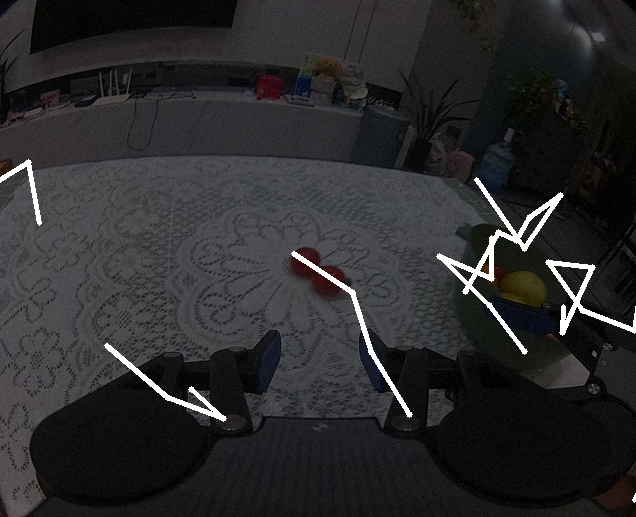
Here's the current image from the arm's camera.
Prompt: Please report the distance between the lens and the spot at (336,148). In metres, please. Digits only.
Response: 1.637

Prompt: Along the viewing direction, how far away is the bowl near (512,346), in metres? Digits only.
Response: 0.228

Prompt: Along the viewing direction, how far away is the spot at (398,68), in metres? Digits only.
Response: 1.617

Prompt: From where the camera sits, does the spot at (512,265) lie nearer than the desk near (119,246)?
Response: no

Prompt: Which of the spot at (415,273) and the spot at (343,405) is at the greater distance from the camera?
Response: spot at (415,273)

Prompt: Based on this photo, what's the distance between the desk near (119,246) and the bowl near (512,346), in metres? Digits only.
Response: 0.416

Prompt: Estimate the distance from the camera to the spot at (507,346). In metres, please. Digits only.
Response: 0.234

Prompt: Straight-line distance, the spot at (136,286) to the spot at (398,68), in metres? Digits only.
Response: 2.046

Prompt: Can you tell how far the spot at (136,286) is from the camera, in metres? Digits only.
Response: 0.243

